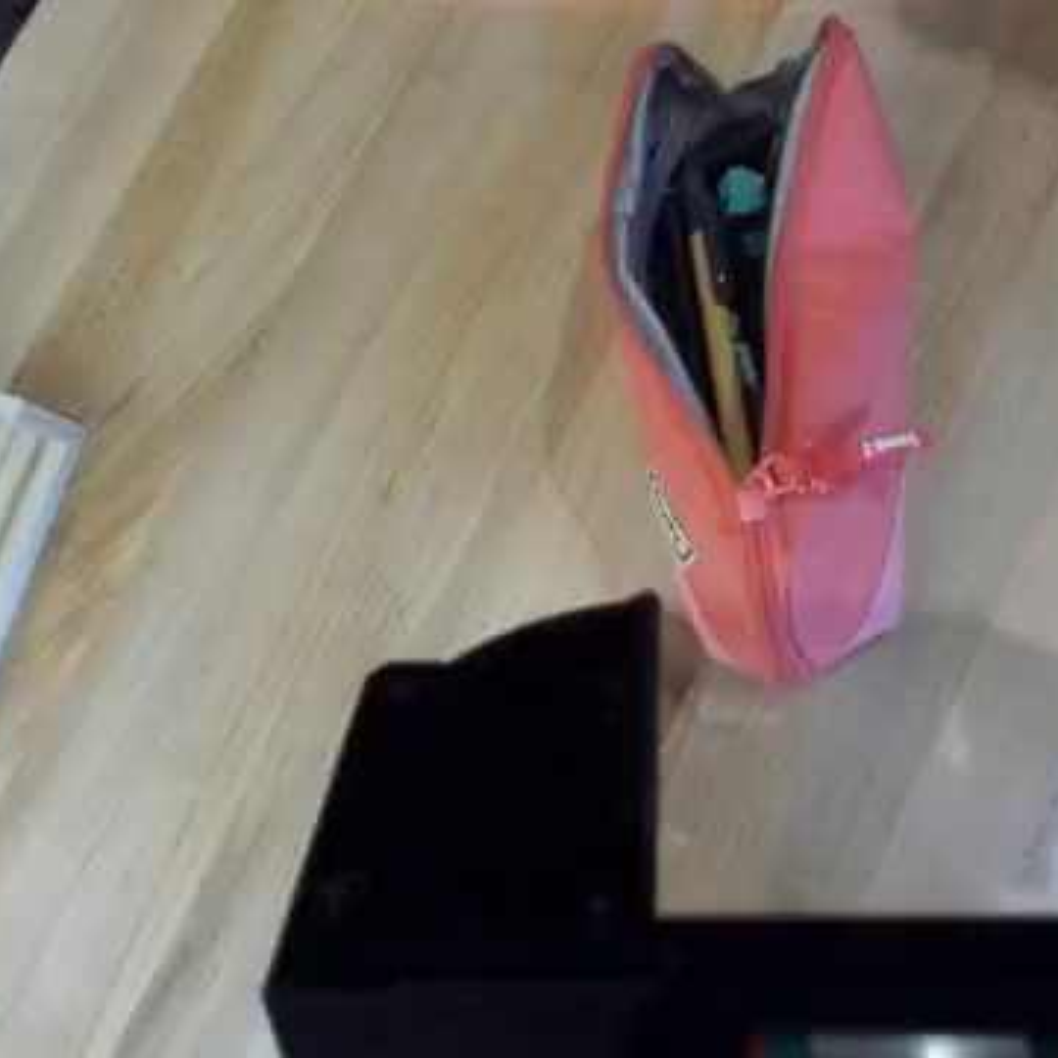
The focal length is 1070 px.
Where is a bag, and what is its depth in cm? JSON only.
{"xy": [777, 383], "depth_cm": 34.0}
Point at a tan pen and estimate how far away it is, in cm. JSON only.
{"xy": [718, 336], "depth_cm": 39.5}
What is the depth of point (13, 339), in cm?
46.3
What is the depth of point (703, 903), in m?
0.399
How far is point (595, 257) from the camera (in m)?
0.446
